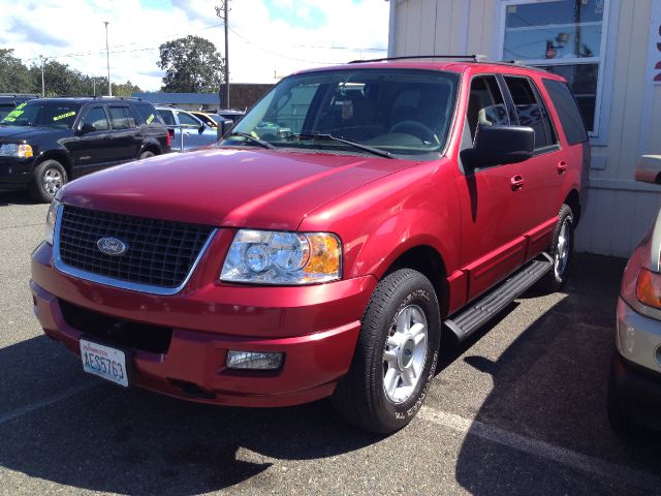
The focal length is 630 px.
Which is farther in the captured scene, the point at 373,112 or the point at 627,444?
the point at 373,112

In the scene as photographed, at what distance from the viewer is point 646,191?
712cm

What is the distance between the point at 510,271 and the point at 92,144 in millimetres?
9157

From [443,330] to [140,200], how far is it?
1.89 m

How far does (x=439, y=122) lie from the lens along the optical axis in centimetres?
382

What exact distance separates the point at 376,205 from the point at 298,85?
1927 mm

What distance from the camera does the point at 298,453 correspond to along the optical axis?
10.2 feet

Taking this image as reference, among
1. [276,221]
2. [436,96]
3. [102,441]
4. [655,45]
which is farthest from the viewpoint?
[655,45]

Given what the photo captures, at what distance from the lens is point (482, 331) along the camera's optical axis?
487 cm

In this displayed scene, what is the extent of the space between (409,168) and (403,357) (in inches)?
38.5

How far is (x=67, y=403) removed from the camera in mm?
3557

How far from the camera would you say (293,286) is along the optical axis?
2641 mm

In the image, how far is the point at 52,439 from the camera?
3.18 m

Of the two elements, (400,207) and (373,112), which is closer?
(400,207)

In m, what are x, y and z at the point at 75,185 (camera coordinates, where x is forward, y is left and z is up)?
(3.34, 1.34, 0.33)

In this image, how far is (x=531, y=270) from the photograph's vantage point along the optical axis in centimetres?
507

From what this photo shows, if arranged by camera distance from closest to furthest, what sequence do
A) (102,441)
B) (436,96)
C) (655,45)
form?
(102,441)
(436,96)
(655,45)

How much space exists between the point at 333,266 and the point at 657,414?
4.99ft

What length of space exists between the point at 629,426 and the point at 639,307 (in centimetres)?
66

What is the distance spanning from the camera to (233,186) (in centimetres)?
299

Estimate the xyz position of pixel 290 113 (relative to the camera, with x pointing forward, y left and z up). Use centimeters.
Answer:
(431, 27, 92)

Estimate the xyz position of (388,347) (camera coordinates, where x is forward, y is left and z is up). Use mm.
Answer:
(3123, -288, -492)

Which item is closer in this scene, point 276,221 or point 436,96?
point 276,221
